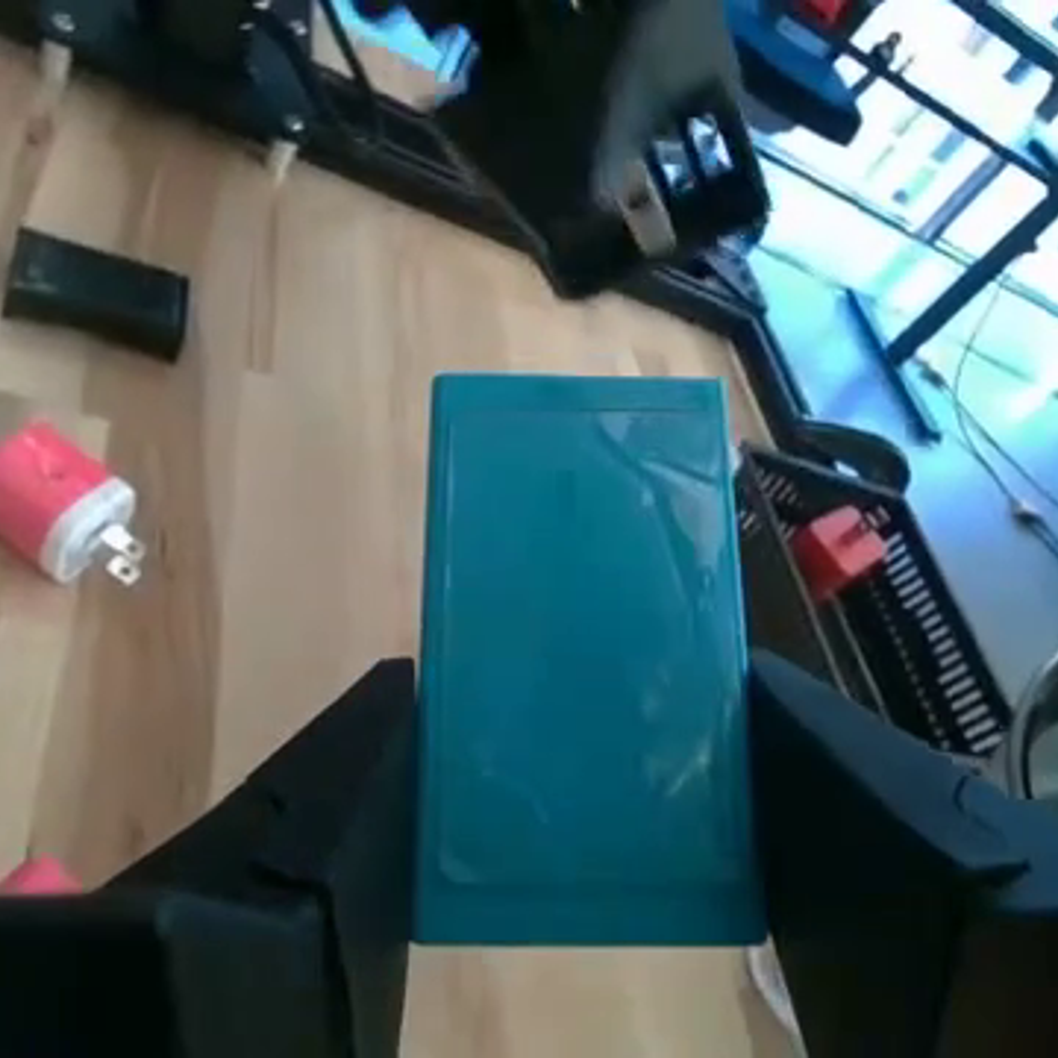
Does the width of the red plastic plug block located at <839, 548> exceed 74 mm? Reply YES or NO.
NO
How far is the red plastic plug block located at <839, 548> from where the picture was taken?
The red plastic plug block located at <839, 548> sits about 410 mm away.
